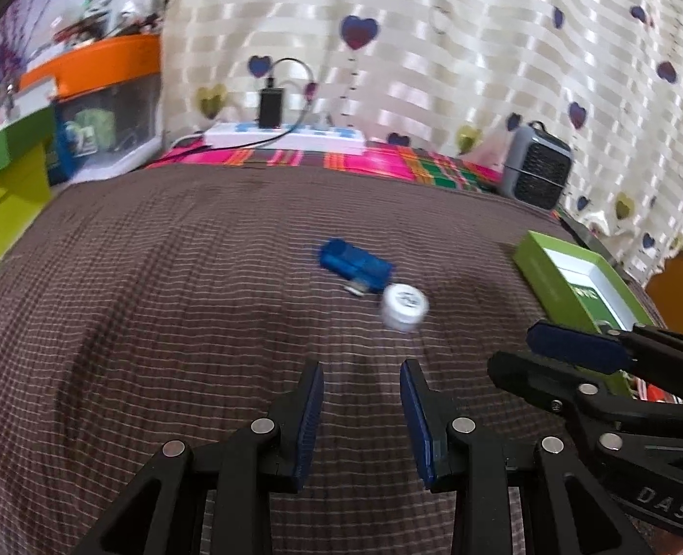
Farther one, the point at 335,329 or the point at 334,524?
point at 335,329

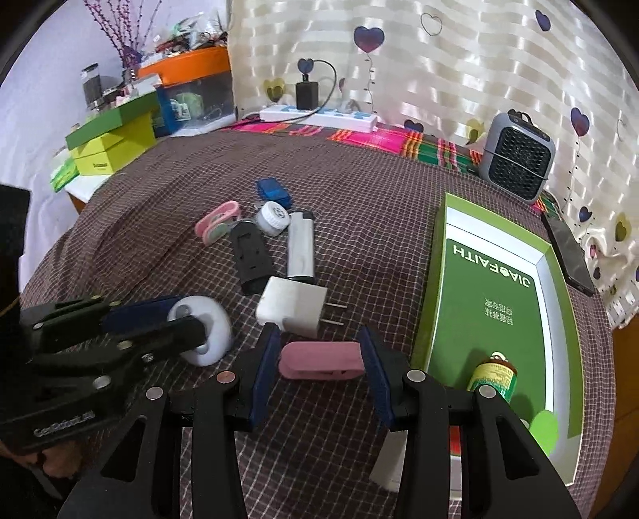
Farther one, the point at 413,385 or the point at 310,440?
point at 310,440

